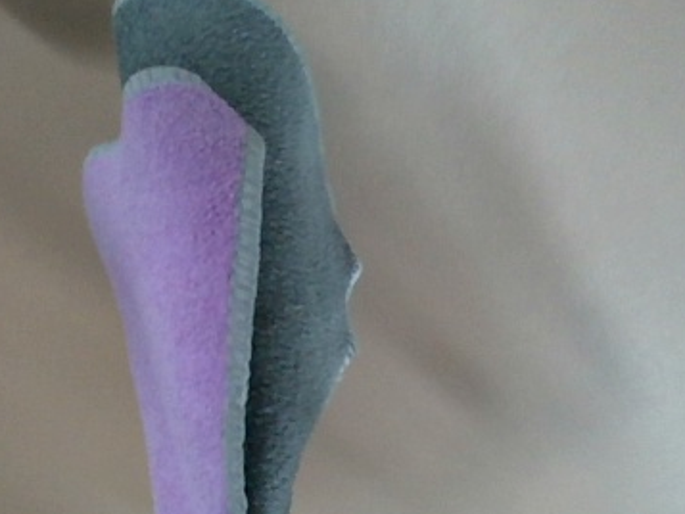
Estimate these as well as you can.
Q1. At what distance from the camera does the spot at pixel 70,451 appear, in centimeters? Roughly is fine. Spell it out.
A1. Fifty-four centimetres.

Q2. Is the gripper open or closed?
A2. Can't tell; no gripper is clearly visible.

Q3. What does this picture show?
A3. It shows a folded or layered piece of fuzzy fabric, purple on one part and dark grey on another, in front of a blurry beige surface.

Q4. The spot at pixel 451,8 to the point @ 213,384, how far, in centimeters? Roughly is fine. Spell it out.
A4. Twenty-seven centimetres.

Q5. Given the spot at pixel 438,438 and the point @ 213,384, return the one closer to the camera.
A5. The point @ 213,384.

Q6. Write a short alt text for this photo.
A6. A purple and dark grey piece of soft fabric with light grey edging against a plain beige background.

